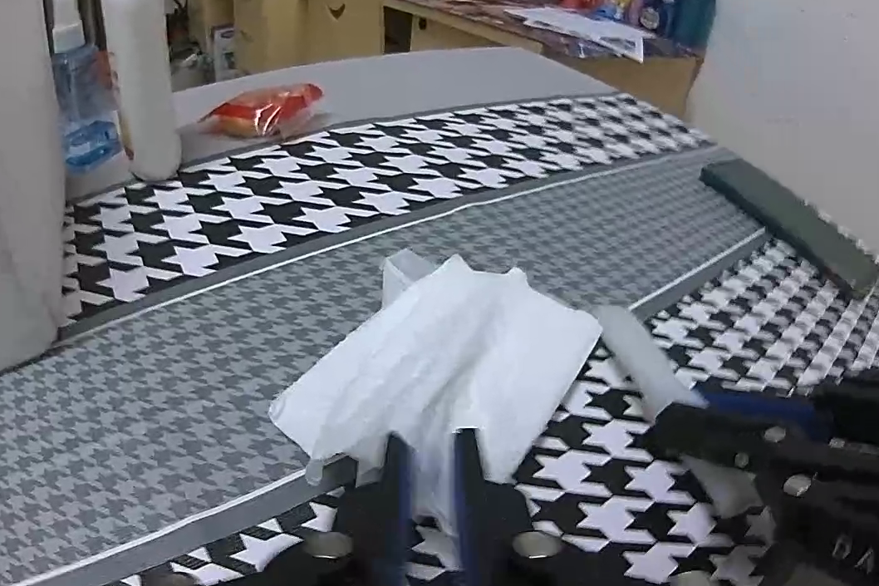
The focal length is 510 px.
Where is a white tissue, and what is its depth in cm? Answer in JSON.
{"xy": [464, 347], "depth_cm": 18.1}
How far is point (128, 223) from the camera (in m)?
0.246
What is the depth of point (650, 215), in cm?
30.0
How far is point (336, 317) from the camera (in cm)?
20.8
